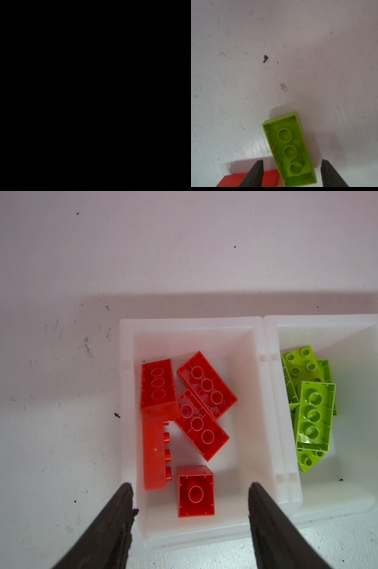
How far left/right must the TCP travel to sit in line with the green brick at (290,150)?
right by 1mm
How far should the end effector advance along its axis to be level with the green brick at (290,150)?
14mm
